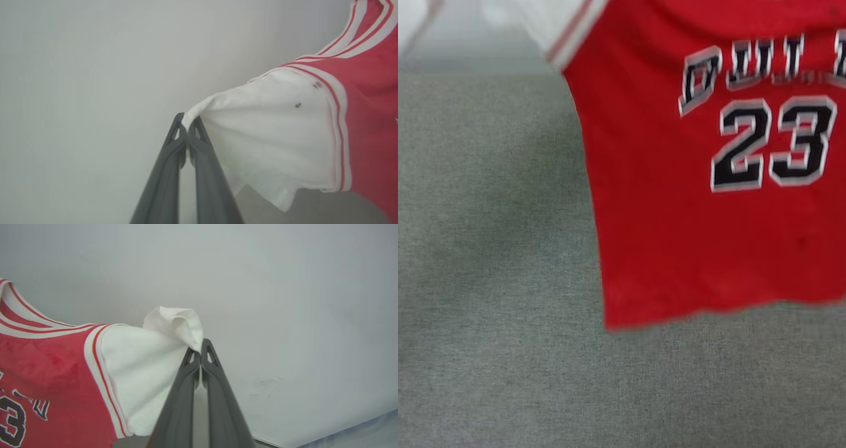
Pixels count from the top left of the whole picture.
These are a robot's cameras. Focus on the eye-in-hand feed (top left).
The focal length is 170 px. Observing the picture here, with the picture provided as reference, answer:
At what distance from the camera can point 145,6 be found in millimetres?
312

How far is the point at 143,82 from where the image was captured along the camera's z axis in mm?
358

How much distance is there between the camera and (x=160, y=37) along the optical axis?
0.347 meters

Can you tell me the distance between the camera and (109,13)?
289 mm
